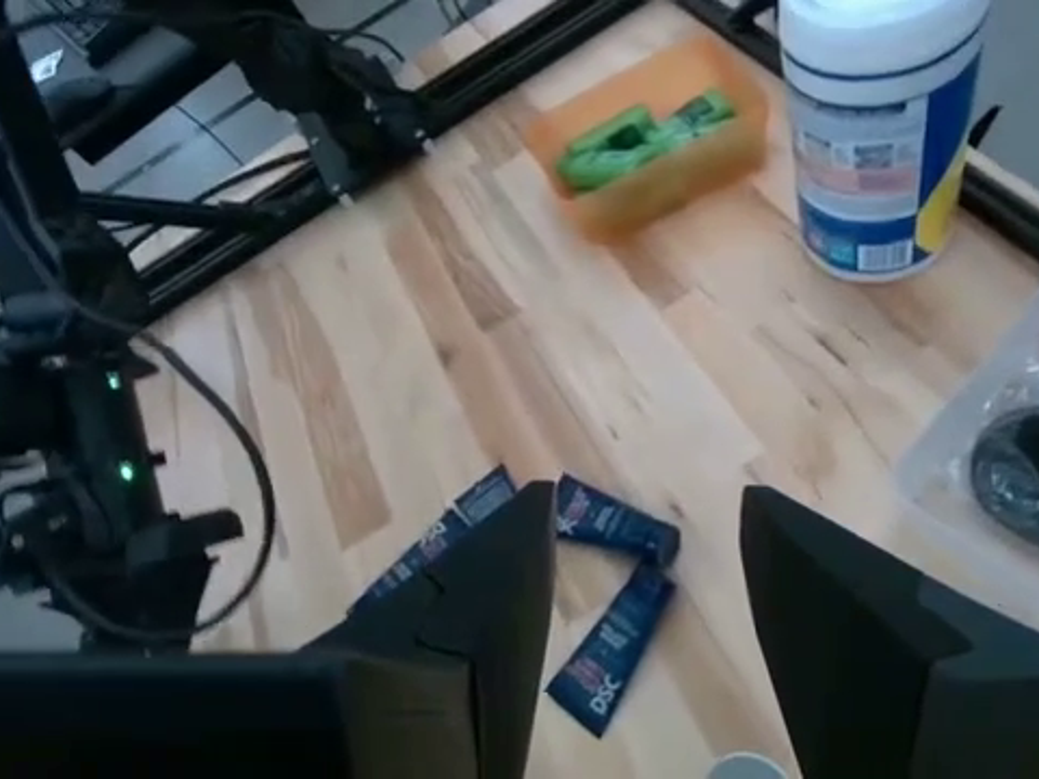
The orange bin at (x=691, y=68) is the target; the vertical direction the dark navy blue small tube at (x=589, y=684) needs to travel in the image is up.
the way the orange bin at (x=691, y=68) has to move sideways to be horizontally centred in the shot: left.
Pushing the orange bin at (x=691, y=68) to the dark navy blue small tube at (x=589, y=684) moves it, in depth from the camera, closer
